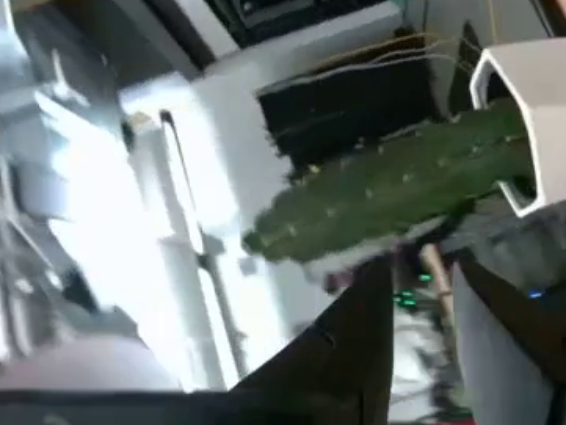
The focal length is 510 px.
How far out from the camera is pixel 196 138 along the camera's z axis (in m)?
4.78

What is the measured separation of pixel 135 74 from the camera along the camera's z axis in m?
4.67

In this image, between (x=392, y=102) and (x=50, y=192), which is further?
(x=392, y=102)

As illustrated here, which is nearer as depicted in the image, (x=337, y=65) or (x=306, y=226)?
(x=306, y=226)

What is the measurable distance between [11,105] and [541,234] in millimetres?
3320

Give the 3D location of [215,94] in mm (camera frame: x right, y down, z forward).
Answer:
(-612, -1114, 4941)

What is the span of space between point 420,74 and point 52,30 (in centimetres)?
295.9

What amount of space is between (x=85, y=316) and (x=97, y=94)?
5.452 feet

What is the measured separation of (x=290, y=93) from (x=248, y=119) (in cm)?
46.6

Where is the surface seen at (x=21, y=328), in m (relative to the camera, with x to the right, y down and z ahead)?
(-1.251, 0.562, 2.726)

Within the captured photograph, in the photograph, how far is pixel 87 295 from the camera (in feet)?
10.19

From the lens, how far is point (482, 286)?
0.286 feet

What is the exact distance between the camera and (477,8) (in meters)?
3.06

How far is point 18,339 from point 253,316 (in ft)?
6.09

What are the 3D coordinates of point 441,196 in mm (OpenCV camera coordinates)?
(127, -13, 393)

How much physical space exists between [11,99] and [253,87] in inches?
84.18

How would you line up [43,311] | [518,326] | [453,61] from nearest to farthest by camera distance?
[518,326] < [43,311] < [453,61]

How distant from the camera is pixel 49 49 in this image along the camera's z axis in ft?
11.59

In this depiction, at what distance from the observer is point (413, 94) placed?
4543 millimetres

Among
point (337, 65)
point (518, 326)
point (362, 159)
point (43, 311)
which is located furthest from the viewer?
point (337, 65)

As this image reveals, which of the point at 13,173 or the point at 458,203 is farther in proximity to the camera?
the point at 13,173

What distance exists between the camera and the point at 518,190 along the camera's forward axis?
16.19 inches

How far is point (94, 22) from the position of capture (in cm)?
409.5
